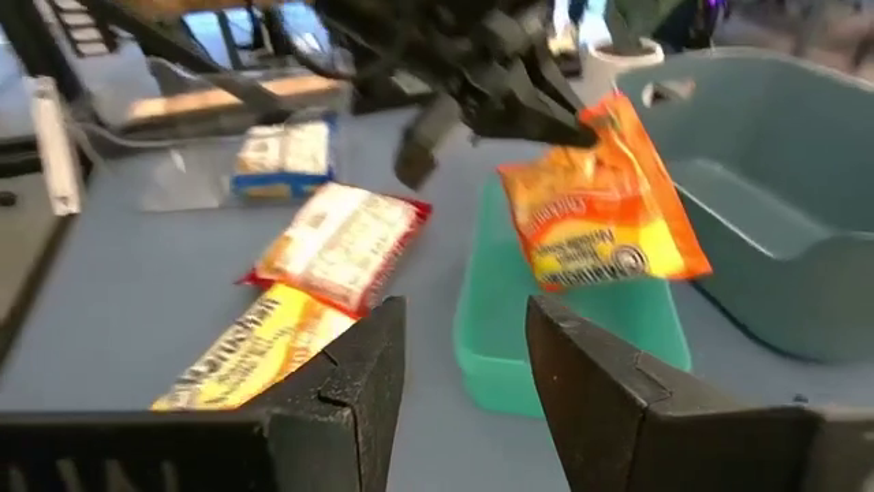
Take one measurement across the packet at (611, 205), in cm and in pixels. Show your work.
Actual size ~ 11.0 cm
Endpoints: (522, 246), (670, 179)
Apparent size = sqrt((670 - 522)**2 + (246 - 179)**2) = 162 px
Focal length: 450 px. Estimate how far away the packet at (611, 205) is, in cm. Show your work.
Distance = focal length * actual size / apparent size = 450 * 11.0 / 162 = 30.6 cm
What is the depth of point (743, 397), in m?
0.286
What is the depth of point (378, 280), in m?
0.352
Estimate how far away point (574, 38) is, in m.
0.751
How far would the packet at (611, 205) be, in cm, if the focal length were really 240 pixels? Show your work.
Distance = focal length * actual size / apparent size = 240 * 11.0 / 162 = 16.3 cm
